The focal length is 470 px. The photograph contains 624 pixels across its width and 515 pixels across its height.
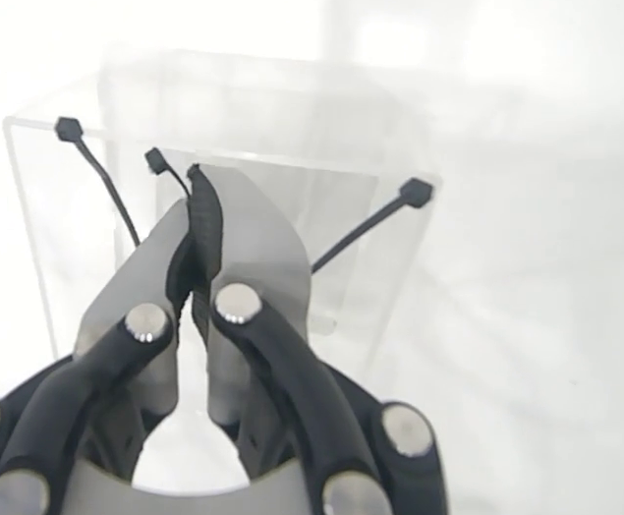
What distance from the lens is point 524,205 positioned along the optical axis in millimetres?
142

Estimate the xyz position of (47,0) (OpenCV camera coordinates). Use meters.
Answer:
(-0.073, -0.073, 0.104)

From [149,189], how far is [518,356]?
5.45 inches

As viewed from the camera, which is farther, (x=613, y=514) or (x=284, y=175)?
(x=613, y=514)

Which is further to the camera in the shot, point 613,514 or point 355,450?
point 613,514

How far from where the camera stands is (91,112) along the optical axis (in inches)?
4.94

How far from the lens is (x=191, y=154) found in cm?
13.5

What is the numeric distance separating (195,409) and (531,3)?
0.201 m

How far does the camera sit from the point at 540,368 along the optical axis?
181 millimetres

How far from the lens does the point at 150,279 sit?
0.083m

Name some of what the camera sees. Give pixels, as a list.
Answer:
- clear plastic holder (38, 222)

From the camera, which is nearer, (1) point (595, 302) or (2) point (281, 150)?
(2) point (281, 150)

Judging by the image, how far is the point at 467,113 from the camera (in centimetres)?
12.6

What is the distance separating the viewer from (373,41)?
11.4 cm

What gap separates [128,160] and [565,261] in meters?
0.136

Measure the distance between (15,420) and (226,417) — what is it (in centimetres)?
3.8

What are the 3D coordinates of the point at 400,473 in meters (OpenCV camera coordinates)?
(0.011, 0.029, 0.070)

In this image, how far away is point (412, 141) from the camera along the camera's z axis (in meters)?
0.131
